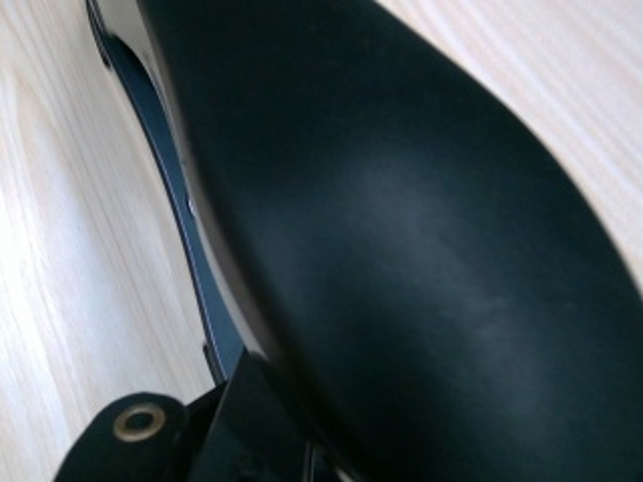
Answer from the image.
Operator: What is the depth value of point [272, 384]? Measure in centimetres.
Robot: about 6.9 centimetres
Operator: How far is point [57, 426] from me, looking through this camera? Measure in centimetres.
Robot: about 13.6 centimetres
Operator: Tell me how far into the scene point [67, 167] sits, measured from the camera. Measure in centimetres.
Robot: about 16.7 centimetres
